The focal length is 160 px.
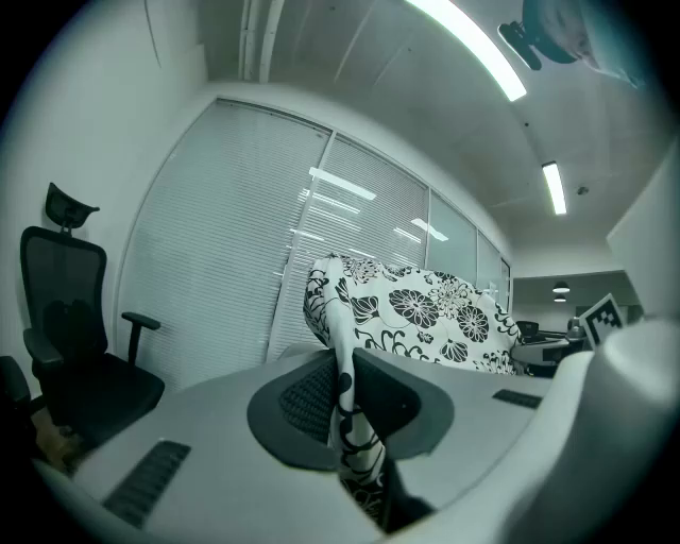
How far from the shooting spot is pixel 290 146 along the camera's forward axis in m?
0.371

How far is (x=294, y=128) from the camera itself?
0.356 m

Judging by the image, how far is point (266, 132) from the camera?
34.1cm

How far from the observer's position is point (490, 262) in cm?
68.7

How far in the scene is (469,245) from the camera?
24.39 inches

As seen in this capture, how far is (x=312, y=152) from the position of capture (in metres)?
0.390
